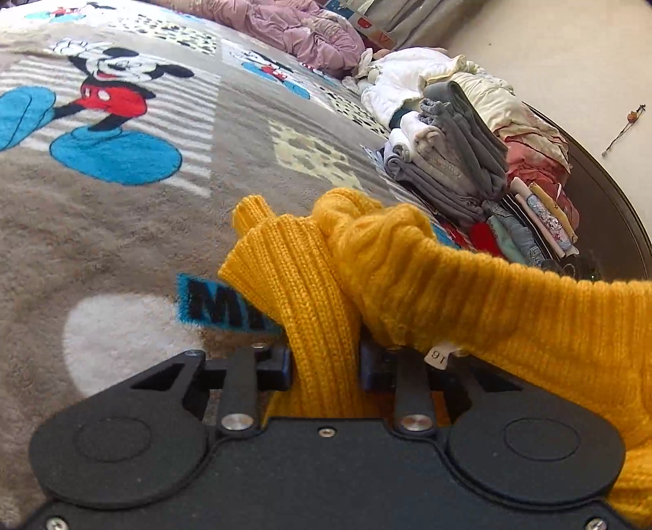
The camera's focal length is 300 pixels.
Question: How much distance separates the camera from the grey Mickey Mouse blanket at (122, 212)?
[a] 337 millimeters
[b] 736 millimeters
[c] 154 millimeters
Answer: c

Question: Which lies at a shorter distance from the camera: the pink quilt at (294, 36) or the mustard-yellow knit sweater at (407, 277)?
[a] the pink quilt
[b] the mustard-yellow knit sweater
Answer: b

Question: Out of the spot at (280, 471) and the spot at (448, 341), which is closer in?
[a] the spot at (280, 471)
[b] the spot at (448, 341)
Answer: a

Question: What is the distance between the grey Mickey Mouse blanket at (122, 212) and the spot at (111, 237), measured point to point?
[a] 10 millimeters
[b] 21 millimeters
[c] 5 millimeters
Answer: b

